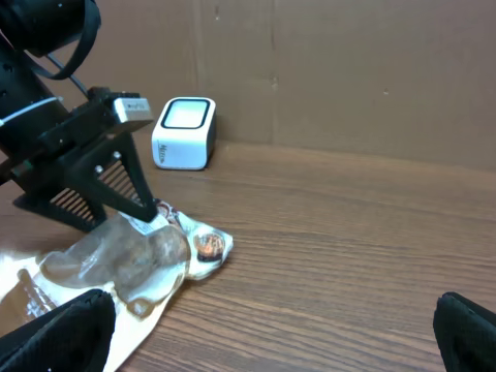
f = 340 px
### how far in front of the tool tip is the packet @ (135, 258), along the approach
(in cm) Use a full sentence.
Only counting the approach direction, the packet @ (135, 258) is forward of the fingertip plane by 18.7 cm.

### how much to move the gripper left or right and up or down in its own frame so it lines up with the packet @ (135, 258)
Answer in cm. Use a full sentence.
To center the packet @ (135, 258) on the tool axis, the gripper moves 13.4 cm left and 12.5 cm down.

